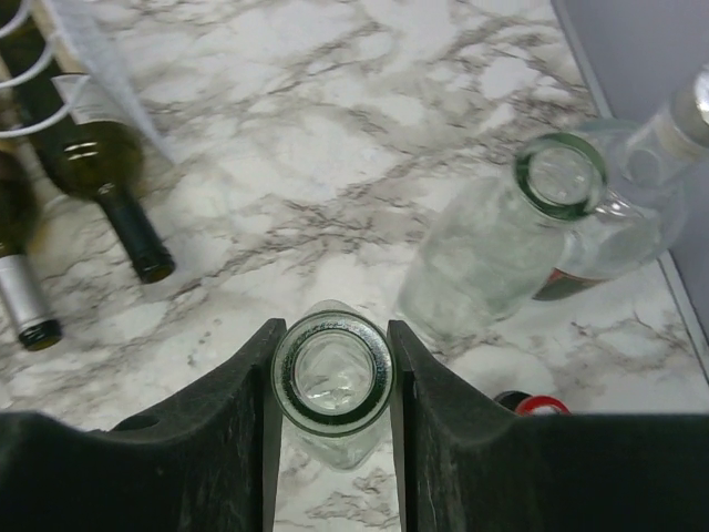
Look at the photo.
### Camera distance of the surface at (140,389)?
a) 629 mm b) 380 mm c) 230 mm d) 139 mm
b)

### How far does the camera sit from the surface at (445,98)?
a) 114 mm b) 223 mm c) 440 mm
c)

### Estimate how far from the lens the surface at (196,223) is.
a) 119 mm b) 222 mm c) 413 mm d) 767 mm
c)

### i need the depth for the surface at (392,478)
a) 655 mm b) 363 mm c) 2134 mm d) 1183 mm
b)

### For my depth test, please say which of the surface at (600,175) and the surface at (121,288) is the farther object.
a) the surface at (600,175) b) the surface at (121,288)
b)

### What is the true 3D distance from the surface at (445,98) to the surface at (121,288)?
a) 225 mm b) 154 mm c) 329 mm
c)

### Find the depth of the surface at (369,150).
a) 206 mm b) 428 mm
b)

